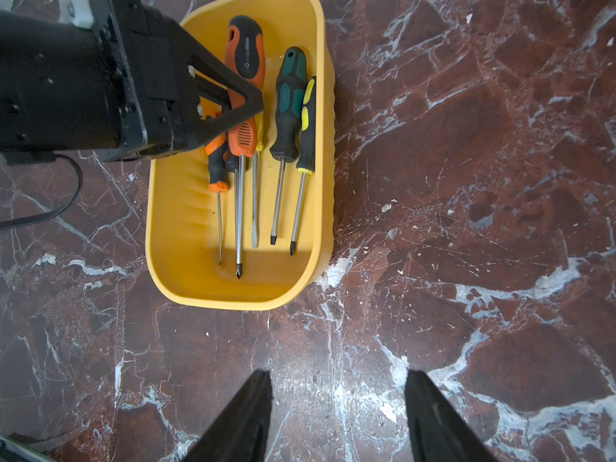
- Where does the orange-and-black screwdriver @ (x=244, y=48) sit laterally compared with the fingertips? (in inches) Answer in a sentence.
- My estimate is 3.0 in to the left.
